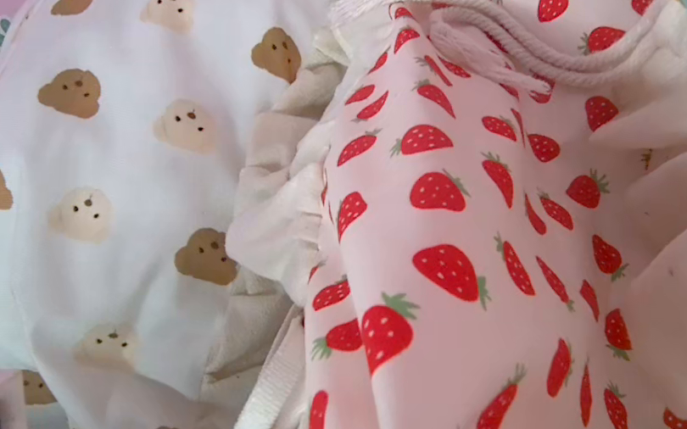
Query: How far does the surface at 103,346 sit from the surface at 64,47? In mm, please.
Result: Around 192mm.
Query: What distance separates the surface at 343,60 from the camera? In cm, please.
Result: The surface at 343,60 sits about 38.4cm away.
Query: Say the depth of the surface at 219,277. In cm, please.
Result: I'd estimate 36.6cm.
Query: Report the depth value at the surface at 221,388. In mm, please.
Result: Depth: 360mm.
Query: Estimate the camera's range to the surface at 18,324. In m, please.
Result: The camera is 0.379m from the surface at 18,324.
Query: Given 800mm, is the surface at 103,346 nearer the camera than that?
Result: yes
